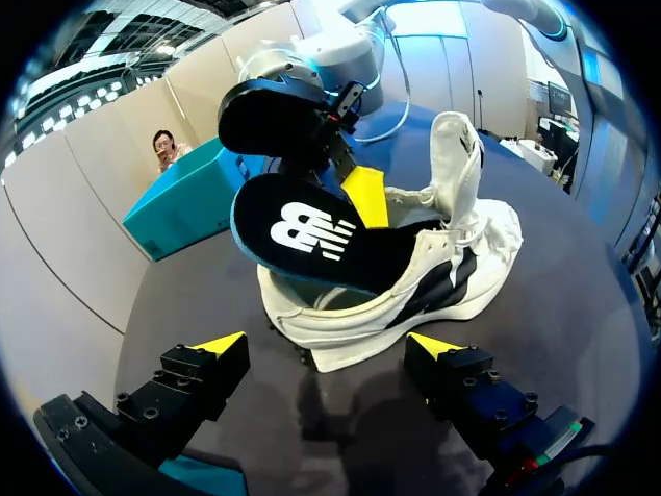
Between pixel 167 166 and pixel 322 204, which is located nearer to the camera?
pixel 322 204

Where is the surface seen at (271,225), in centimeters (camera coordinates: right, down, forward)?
(-3.0, -1.1, 10.7)

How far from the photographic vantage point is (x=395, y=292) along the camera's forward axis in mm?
135

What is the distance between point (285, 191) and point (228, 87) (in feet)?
8.366

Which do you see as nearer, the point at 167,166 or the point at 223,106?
the point at 223,106

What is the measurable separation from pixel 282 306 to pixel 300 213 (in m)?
0.064

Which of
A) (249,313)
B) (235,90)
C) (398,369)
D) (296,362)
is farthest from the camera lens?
(249,313)

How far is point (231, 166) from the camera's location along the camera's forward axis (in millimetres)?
370

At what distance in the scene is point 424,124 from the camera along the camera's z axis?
0.563 meters

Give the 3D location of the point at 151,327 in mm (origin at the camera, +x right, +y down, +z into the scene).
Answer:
(-324, 142, 280)

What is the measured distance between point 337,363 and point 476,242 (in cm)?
16.3

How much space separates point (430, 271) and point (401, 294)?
0.095ft

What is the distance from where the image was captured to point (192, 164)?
61.4cm

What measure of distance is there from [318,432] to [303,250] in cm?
16.8

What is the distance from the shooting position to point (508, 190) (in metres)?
0.287

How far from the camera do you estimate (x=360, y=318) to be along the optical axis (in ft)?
0.454

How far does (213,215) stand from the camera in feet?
1.253

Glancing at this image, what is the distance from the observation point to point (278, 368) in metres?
0.201

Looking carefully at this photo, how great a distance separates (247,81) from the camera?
0.417 ft

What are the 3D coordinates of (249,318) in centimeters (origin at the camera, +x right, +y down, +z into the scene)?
(-10.2, 8.8, 25.3)

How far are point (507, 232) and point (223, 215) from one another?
441 mm

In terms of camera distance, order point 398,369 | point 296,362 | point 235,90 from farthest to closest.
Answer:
point 296,362 → point 398,369 → point 235,90

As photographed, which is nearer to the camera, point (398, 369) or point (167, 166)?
point (398, 369)
